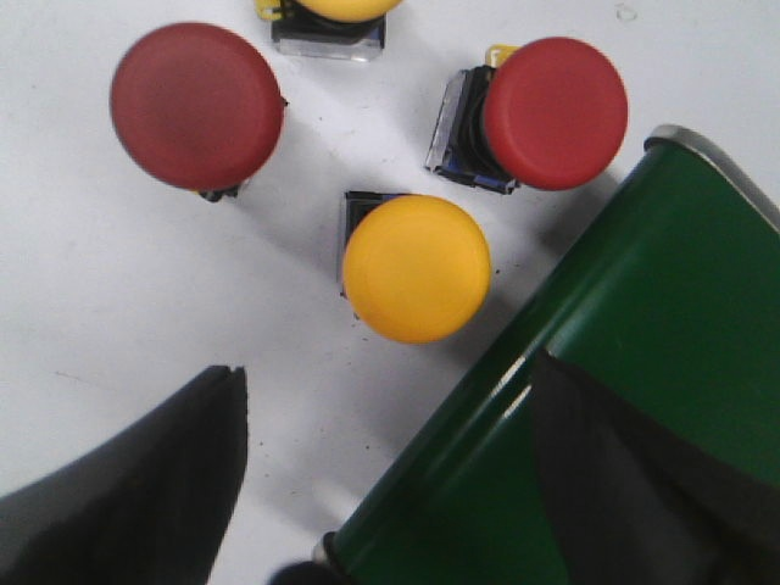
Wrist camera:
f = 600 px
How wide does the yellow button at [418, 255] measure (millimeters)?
The yellow button at [418, 255]: about 38 millimetres.
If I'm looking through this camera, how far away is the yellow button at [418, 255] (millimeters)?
Around 151 millimetres.
